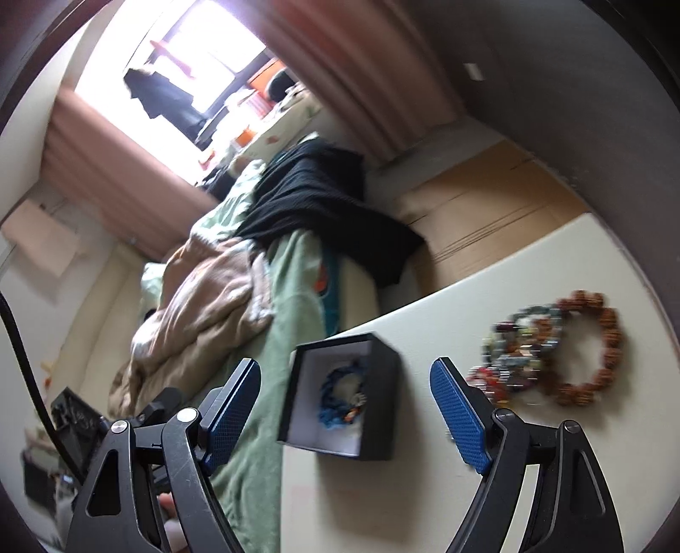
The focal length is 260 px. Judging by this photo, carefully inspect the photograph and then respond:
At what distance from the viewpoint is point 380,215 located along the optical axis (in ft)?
2.63

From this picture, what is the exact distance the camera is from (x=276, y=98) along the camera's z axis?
1.31 metres

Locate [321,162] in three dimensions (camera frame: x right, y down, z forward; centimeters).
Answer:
(-9.1, -50.7, 93.4)

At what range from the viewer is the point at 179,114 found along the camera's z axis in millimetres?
1348

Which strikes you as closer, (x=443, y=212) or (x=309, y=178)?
(x=309, y=178)

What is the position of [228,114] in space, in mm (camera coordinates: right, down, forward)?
(-754, -1153, 1287)

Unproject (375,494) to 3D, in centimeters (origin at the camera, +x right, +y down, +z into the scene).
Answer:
(3.0, 19.1, 19.3)

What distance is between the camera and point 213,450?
6.4 cm

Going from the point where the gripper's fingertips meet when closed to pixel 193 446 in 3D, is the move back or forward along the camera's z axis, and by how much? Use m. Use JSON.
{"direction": "back", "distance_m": 0.068}

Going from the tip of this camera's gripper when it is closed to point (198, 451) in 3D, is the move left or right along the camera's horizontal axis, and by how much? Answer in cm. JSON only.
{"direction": "left", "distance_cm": 4.7}

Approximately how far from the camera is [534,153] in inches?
28.87

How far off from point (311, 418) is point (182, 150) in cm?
232.0

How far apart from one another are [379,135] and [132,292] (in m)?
2.25

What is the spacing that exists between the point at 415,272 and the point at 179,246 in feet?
5.97

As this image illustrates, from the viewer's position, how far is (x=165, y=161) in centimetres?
135.0

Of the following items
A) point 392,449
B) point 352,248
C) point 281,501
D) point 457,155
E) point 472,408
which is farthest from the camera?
point 457,155

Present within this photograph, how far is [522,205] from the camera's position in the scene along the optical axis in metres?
0.71

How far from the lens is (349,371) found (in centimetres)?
27.8

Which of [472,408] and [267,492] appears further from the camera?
[267,492]

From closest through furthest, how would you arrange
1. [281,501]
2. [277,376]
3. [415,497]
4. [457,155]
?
[415,497], [281,501], [277,376], [457,155]

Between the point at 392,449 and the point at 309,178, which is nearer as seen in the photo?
the point at 392,449

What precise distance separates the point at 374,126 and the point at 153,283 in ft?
4.45

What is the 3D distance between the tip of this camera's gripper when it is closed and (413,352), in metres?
0.15

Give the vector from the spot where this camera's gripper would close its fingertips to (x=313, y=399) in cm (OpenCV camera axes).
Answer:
(-3.7, 8.7, 15.5)

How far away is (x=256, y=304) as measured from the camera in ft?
1.61

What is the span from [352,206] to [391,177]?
0.75 meters

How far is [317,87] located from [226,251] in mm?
1054
